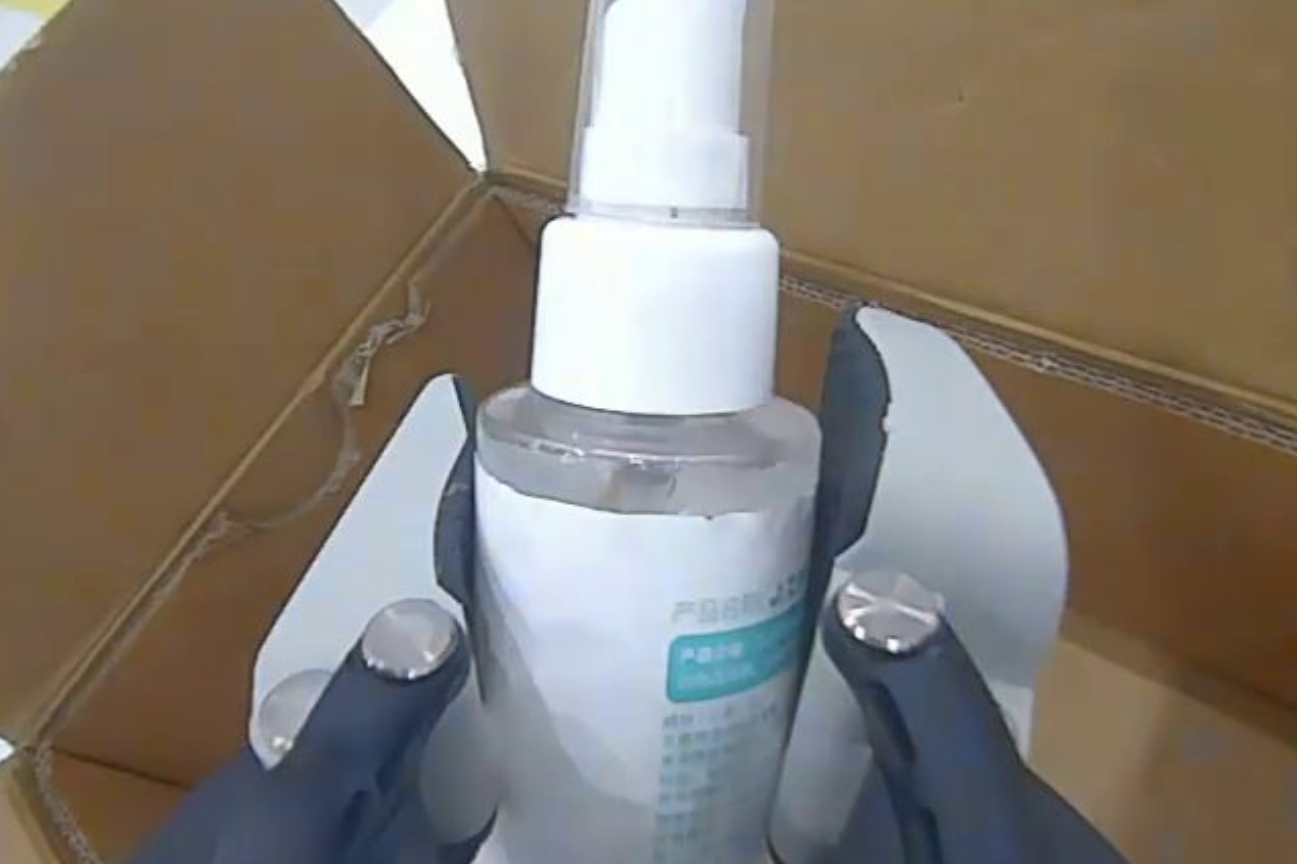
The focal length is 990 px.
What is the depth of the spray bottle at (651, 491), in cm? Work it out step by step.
Real size ~ 3.6 cm
Endpoints: (476, 489), (813, 493)
Size in the image = sqrt((813 - 476)**2 + (493 - 489)**2) = 337 px
Depth = focal length * real size / size in the image = 990 * 3.6 / 337 = 10.6 cm
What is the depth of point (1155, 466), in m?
0.223
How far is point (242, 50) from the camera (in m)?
0.271
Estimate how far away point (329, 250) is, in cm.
30.4
